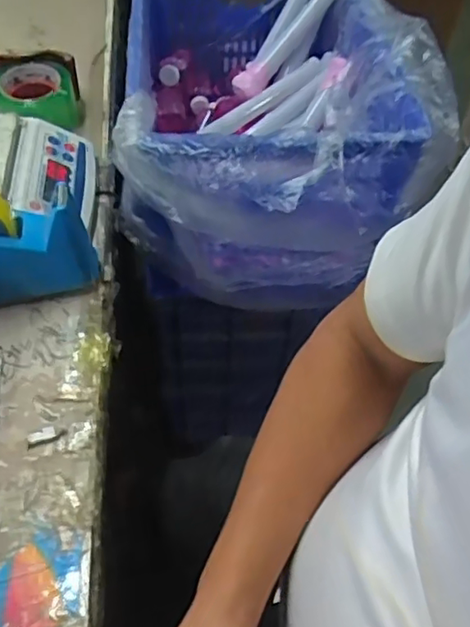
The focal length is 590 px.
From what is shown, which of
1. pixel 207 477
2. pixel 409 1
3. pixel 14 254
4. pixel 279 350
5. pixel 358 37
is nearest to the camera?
pixel 14 254

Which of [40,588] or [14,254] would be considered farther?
[14,254]

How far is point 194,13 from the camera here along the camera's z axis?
1.00 meters

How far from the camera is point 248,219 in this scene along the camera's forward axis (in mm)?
672

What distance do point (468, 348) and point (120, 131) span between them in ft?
1.61

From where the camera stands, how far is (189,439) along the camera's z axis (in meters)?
1.17

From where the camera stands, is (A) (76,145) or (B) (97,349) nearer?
(B) (97,349)

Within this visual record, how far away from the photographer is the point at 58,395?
54.9 centimetres

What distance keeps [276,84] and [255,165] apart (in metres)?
0.41

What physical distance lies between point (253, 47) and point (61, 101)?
43.7cm

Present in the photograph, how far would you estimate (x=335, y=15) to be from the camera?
0.96 metres

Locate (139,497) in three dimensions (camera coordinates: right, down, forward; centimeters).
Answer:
(-10.2, 19.5, 63.3)

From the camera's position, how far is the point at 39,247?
58.4cm

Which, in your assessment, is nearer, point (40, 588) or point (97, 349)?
point (40, 588)

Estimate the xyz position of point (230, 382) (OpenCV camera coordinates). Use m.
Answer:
(-0.008, 0.123, 1.066)

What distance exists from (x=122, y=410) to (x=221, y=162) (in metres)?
0.59

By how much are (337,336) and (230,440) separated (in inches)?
11.83

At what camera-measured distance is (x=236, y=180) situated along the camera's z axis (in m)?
0.60

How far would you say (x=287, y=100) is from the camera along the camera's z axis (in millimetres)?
944

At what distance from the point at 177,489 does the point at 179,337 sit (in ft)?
1.16

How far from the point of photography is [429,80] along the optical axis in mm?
733

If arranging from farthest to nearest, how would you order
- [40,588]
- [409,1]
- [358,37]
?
1. [409,1]
2. [358,37]
3. [40,588]

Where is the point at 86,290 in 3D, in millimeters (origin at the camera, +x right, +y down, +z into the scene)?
(-156, -24, 624)
